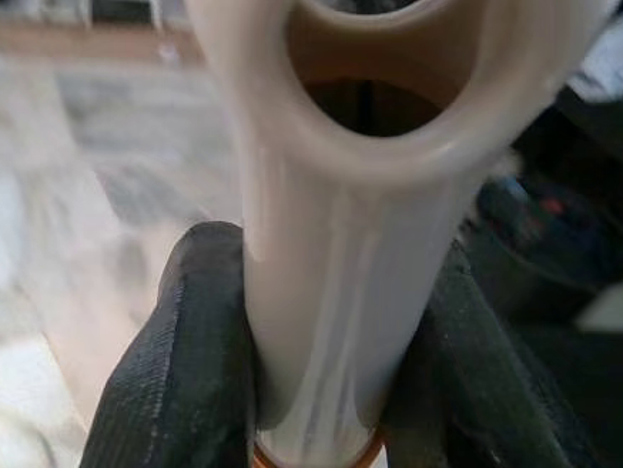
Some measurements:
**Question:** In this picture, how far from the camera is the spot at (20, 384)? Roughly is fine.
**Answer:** 0.86m

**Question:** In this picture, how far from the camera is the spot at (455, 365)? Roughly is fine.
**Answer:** 0.06m

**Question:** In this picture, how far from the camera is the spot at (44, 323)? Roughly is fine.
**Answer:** 0.94m

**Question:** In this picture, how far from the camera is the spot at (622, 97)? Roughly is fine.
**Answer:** 0.99m

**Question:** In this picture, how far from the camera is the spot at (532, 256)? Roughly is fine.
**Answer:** 0.93m

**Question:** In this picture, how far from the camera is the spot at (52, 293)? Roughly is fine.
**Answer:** 0.99m

